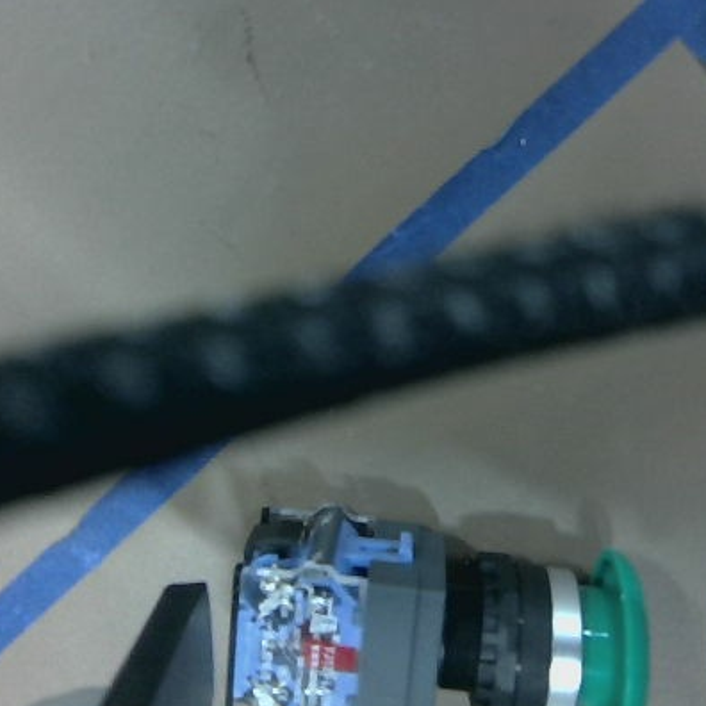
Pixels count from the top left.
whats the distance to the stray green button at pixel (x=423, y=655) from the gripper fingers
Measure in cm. 1.2cm
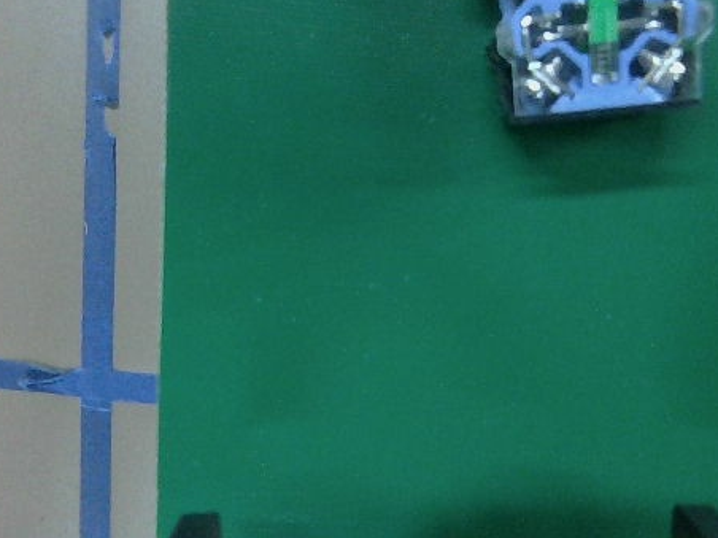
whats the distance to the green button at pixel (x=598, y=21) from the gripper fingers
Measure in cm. 10.7cm
